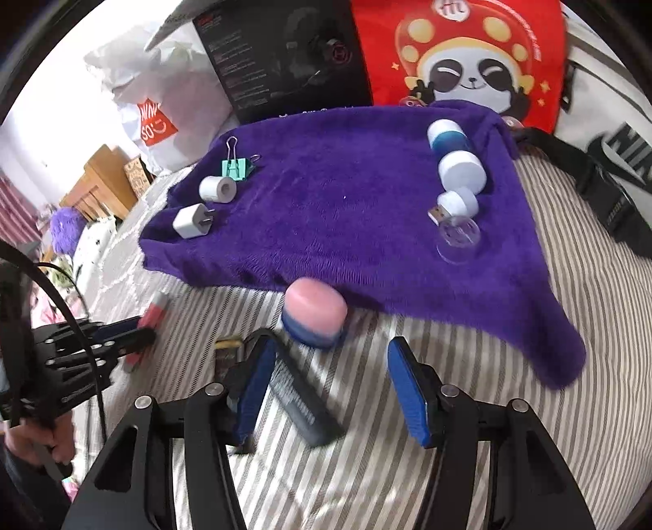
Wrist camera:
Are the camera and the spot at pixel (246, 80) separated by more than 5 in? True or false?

true

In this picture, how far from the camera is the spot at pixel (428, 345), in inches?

That's 5.1 in.

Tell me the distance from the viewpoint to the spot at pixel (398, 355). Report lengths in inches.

Depth: 3.9 in.

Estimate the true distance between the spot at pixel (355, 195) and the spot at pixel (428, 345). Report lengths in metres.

~0.131 m

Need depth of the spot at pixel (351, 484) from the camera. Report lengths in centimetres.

The depth is 9.8 cm.

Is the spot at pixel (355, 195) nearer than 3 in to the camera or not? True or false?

false

